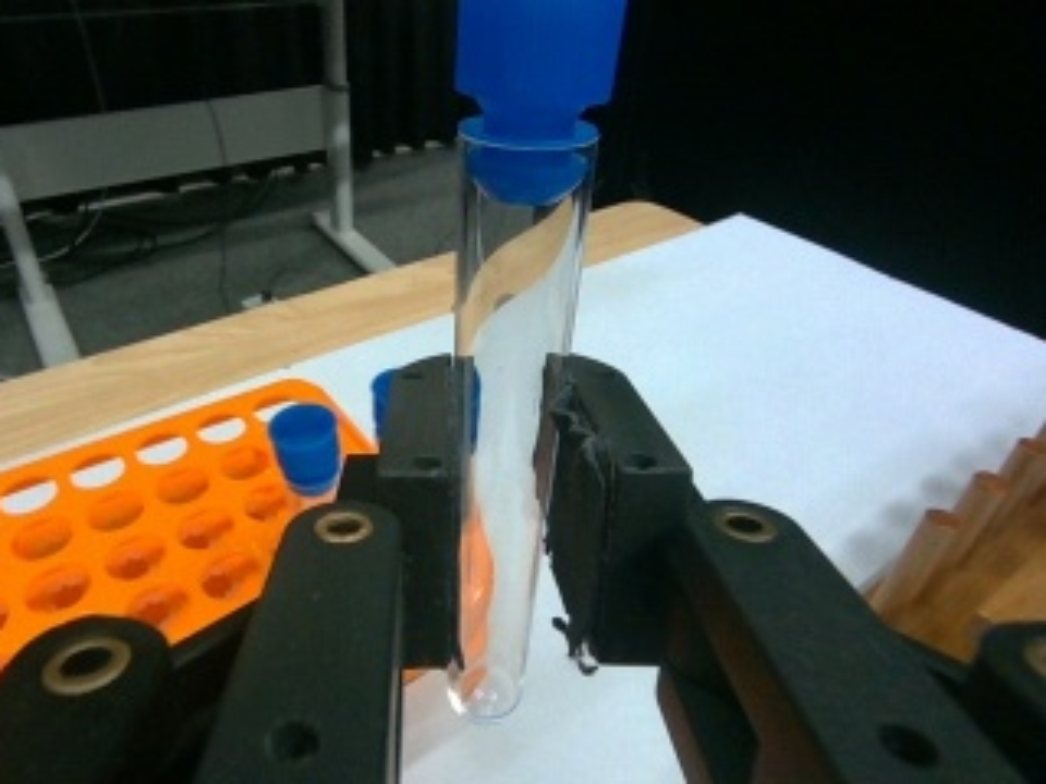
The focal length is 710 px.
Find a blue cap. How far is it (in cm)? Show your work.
Pixel: (302, 429)
Edge pixels: (278, 453), (337, 445)
Apparent size = √((337 - 278)² + (453 - 445)²) = 60 px
Physical size ≈ 1.3 cm
Depth = focal length × physical size / apparent size = 710 × 1.3 / 60 = 15.4 cm
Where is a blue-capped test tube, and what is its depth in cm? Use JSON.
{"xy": [537, 44], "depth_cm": 5.6}
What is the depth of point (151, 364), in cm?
41.4
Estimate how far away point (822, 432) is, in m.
0.357
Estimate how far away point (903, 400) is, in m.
0.381
